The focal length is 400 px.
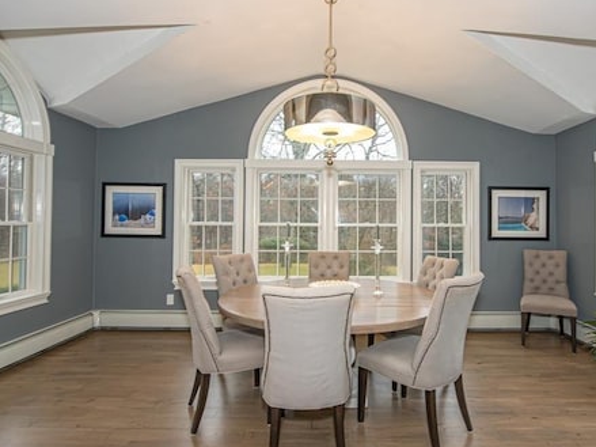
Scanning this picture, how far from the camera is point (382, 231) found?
4.79 meters

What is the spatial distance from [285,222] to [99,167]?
229cm

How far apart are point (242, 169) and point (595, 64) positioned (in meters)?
3.73

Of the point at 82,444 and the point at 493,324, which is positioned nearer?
the point at 82,444

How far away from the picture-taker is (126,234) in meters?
4.96

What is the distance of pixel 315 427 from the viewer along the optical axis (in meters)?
2.54

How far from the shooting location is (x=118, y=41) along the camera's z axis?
11.4ft

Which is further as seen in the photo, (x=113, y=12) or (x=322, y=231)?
(x=322, y=231)

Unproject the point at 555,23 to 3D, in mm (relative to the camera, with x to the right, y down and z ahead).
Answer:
(1734, -1340, 2479)

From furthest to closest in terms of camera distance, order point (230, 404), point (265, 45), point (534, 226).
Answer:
point (534, 226), point (265, 45), point (230, 404)

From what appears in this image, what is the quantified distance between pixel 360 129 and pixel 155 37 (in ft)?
6.67

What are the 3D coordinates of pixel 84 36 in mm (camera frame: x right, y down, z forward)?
(-1716, -1532, 3407)

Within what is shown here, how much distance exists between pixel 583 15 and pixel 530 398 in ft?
8.65

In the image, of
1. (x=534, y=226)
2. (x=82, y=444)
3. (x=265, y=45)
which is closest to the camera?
(x=82, y=444)

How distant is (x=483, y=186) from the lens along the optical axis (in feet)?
15.2

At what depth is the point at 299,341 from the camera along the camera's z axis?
76.2 inches

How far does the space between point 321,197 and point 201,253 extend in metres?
1.60

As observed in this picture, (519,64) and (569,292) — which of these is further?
(569,292)

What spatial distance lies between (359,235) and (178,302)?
2.30 meters

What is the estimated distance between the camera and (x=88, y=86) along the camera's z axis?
150 inches

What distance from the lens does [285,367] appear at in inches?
78.2

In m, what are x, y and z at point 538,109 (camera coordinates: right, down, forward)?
(2.50, -1.18, 3.86)

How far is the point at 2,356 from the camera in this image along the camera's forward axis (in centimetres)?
365
